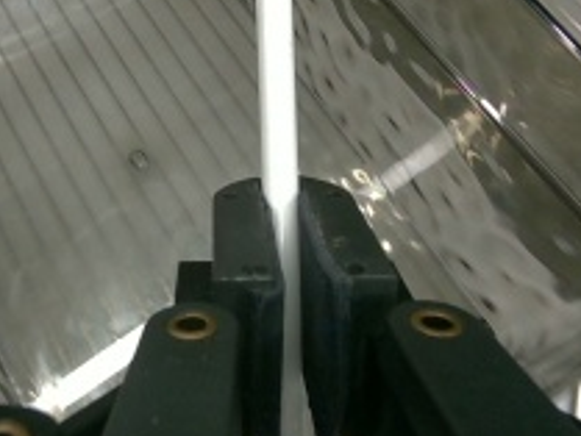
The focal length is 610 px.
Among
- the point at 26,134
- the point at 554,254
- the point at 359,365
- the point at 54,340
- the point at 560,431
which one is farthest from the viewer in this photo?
the point at 26,134

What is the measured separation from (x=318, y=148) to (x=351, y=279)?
6.31 inches

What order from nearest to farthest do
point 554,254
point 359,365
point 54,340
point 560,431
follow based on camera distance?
point 560,431, point 359,365, point 554,254, point 54,340

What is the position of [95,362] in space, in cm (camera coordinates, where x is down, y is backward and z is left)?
(4.8, -19.8, 6.5)

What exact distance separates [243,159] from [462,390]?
0.572 feet

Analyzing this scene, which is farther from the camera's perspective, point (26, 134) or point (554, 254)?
point (26, 134)

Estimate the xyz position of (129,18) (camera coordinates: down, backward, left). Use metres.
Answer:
(-0.085, -0.246, 0.068)

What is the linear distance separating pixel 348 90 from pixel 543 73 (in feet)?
0.206

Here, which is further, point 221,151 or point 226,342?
point 221,151

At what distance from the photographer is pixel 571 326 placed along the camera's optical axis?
175 millimetres

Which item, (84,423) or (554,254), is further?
(554,254)

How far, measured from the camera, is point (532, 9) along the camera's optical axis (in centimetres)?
17.6

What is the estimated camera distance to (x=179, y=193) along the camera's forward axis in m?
0.222

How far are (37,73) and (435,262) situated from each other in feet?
0.559

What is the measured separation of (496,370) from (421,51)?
0.125m

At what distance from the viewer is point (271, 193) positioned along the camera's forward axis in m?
0.107

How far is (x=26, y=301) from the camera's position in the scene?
0.662ft

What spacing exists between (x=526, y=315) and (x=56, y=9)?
8.41 inches

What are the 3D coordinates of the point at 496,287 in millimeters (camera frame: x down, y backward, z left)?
(22, -203, -65)

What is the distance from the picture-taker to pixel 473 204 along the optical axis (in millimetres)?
189

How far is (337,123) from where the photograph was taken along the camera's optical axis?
236 millimetres

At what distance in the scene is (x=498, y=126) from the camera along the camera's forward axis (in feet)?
0.535

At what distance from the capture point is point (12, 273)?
205 mm
